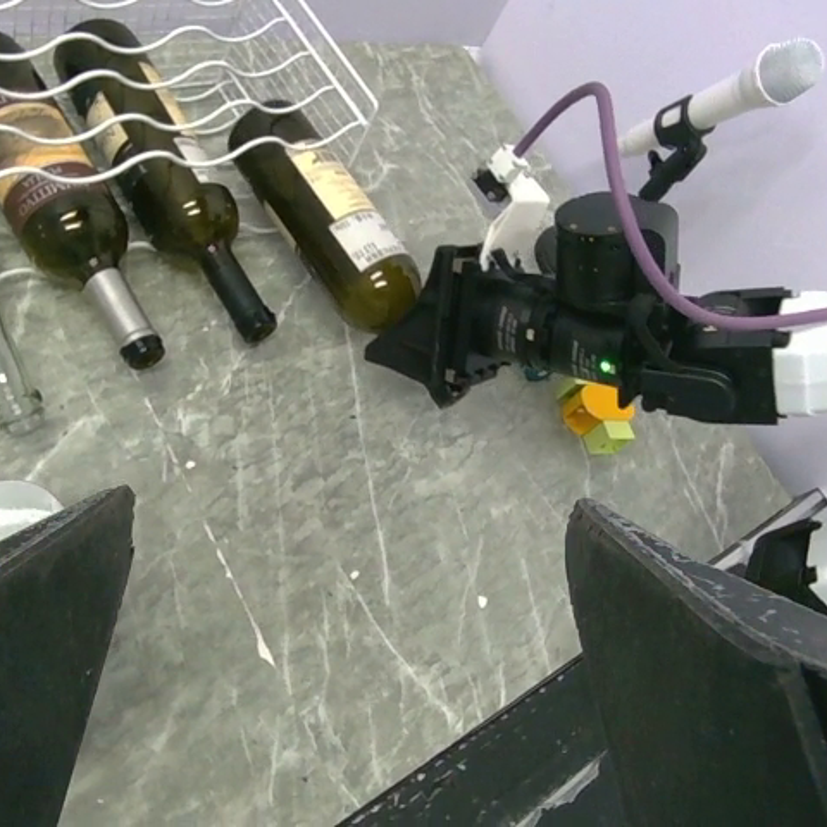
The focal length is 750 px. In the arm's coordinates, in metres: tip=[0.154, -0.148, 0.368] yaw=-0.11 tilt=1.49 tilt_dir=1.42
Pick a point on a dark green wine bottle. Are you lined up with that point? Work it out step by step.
Dark green wine bottle: at (68, 224)
Where the gripper would land if lowered vertically: (100, 764)
Gap right in the image ~ -0.099 m
Gap up in the image ~ 0.323 m
Image right, in the arm's axes = (cos(yaw), sin(yaw)) = (cos(-0.11), sin(-0.11)) = (0.994, -0.110)
Image up, in the arm's axes = (-sin(yaw), cos(yaw)) = (0.110, 0.994)
Move = gap right * image right + gap up * image up = -0.099 * (0.994, -0.110) + 0.323 * (0.110, 0.994) = (-0.063, 0.332) m
New position = tip + move = (0.154, -0.148) + (-0.063, 0.332) = (0.091, 0.184) m
Distance to move = sqrt((-0.063)**2 + 0.332**2) = 0.338 m
Lined up (within 0.02 m)? 0.338 >= 0.02, so no
